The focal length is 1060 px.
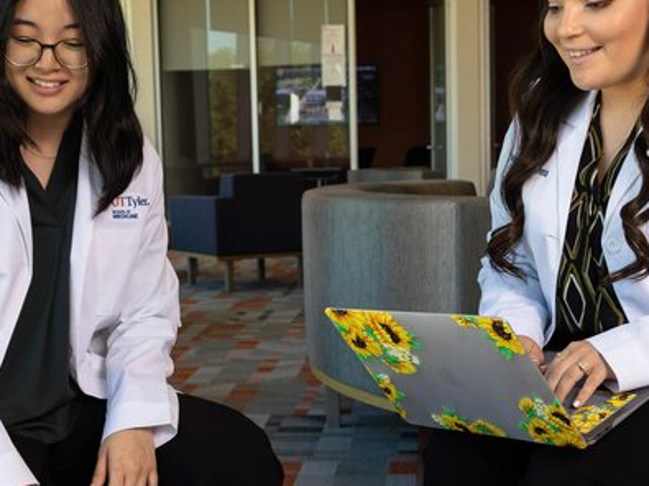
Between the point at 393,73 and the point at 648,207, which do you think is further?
the point at 393,73

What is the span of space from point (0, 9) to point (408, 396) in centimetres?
81

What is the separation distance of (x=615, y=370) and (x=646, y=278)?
19 centimetres

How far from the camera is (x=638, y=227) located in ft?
5.08

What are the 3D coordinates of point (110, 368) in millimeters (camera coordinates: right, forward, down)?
(-333, 1663, 195)

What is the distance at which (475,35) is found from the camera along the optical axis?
9.42m

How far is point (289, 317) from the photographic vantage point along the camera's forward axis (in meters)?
5.94

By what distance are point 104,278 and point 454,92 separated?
8100 mm

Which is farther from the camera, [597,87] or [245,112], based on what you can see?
[245,112]

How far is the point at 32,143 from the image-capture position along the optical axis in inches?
65.6

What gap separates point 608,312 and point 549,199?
20cm

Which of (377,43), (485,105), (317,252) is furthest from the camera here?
(377,43)

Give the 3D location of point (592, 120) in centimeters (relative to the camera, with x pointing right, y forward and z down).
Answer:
(44, 171, -20)

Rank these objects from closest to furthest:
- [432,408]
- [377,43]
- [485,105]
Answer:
[432,408] → [485,105] → [377,43]

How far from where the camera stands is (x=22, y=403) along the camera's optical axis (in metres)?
1.58

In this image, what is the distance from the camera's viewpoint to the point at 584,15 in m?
1.55

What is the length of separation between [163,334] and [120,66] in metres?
0.43

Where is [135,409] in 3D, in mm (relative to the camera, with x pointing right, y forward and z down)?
(-279, 1574, 245)

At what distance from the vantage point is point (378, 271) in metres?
3.12

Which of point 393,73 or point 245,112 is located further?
point 393,73

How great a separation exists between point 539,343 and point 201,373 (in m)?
3.05

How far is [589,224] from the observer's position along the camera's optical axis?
1.65 m

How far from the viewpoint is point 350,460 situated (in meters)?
3.31
